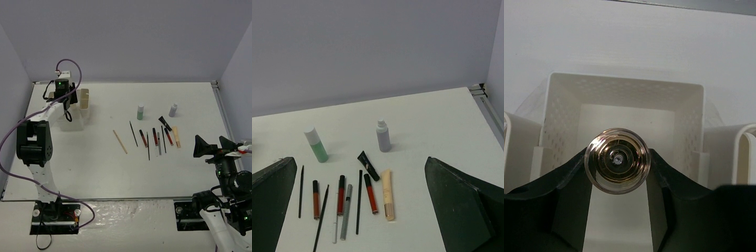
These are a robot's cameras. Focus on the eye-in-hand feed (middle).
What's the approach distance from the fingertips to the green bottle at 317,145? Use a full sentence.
The forward offset of the green bottle at 317,145 from the gripper's fingertips along the gripper's pointing direction is 10.3 inches.
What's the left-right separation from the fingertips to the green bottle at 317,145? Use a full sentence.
To line the gripper up with the green bottle at 317,145, it needs to move 4.3 inches left.
